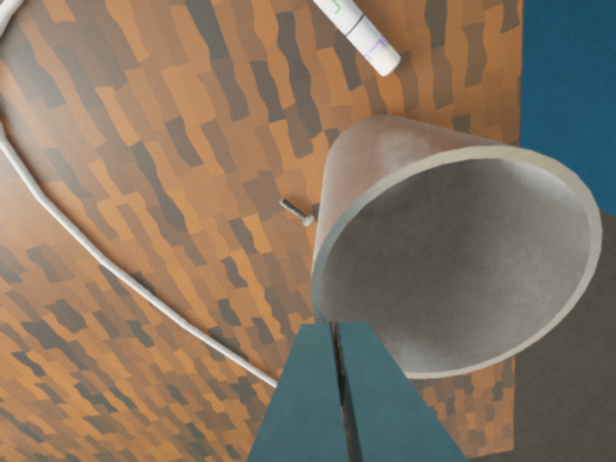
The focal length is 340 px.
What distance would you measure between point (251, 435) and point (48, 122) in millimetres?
288

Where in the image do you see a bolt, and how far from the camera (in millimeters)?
(298, 212), 193 millimeters

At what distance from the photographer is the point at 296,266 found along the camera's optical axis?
0.717ft

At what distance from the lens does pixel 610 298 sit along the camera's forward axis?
3.739 feet

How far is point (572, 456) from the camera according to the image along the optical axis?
165.2 centimetres

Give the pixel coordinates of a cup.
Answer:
(448, 244)

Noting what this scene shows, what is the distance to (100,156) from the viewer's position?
178 millimetres

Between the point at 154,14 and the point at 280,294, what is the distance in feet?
0.54

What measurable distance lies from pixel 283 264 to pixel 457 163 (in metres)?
0.12

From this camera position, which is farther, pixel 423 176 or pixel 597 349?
pixel 597 349

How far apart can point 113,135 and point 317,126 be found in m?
0.10

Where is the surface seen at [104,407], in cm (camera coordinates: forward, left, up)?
(28.1, 16.7, -14.5)

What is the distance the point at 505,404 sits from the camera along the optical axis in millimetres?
303

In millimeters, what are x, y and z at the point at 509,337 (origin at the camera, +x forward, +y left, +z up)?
(120, -71, -37)

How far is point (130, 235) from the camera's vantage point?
20.2 centimetres

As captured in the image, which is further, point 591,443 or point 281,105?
point 591,443

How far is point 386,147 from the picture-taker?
4.16 inches

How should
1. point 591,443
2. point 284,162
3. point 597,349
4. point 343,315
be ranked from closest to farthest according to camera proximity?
point 343,315
point 284,162
point 597,349
point 591,443

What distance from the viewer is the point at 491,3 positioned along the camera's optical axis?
0.15m
